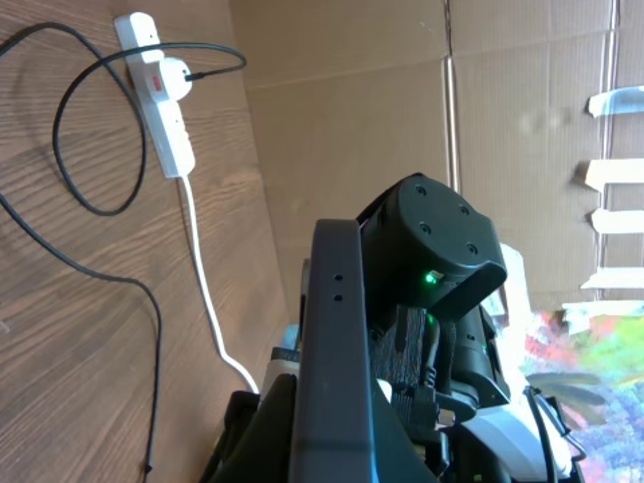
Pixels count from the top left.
i need the depth for pixel <184, 401>
In millimeters, please.
Answer: Roughly 588 millimetres
i need the depth for pixel <118, 120>
In millimeters, please.
Answer: Roughly 504 millimetres
i need the depth for the cardboard wall @ <417, 81>
In millimeters, please.
Answer: Roughly 916 millimetres
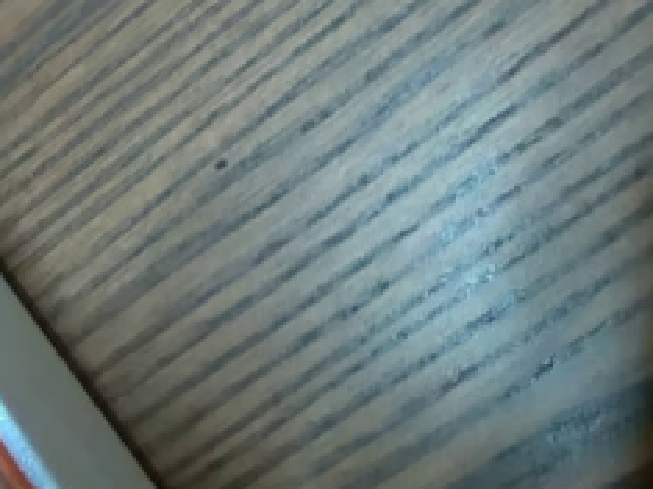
i need the depth for pixel <134, 193>
In millimeters, please.
Answer: Roughly 125 millimetres
i need the depth for pixel <643, 420>
In millimeters, please.
Answer: Roughly 105 millimetres
i need the depth for pixel <440, 29>
In millimeters, please.
Answer: Roughly 112 millimetres
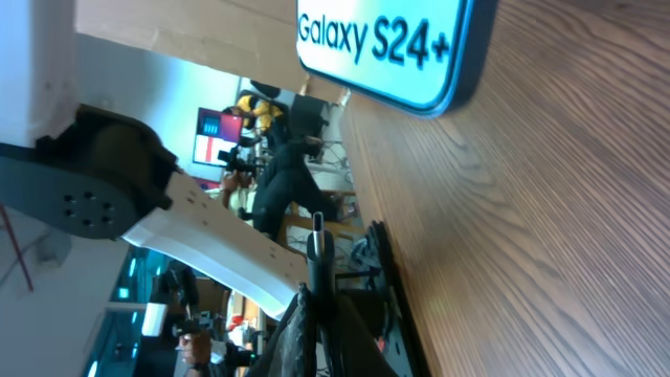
i need the depth for pixel <96, 54>
In millimeters, please.
Answer: Roughly 3441 millimetres
i need the depth for pixel <491, 254>
In millimeters, please.
Answer: Roughly 335 millimetres
i need the depth for pixel <86, 262>
In millimeters, please.
Answer: Roughly 3892 millimetres
